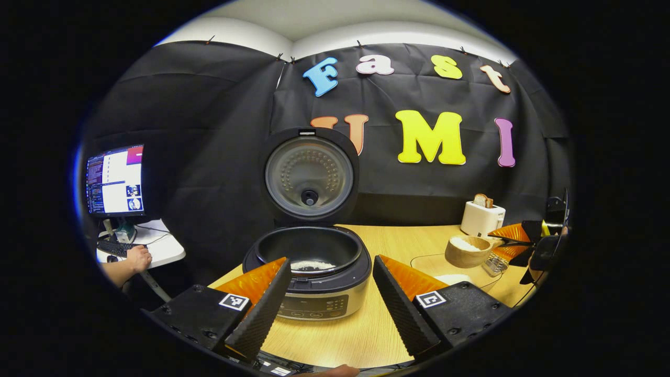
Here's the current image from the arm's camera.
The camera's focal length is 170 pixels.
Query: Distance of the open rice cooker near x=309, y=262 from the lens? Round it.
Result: 33 cm
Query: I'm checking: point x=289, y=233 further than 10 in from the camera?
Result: Yes
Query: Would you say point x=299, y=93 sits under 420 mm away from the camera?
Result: No
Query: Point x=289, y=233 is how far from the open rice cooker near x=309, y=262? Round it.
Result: 9 cm
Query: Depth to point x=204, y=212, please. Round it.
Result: 67 cm
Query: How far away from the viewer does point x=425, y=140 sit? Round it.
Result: 63 cm
